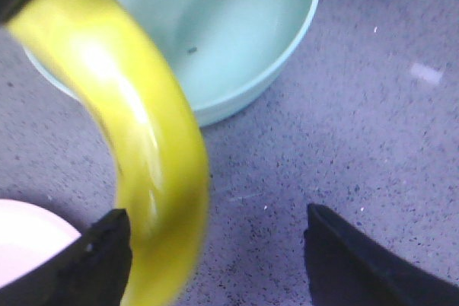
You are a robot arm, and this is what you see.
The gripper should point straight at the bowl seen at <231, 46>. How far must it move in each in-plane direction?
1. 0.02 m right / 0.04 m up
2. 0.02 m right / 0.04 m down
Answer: 1
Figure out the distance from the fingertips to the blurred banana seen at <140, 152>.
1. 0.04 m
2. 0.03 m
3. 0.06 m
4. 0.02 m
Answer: 1
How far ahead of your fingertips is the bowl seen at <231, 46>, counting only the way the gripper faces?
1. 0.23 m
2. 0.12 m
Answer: 1
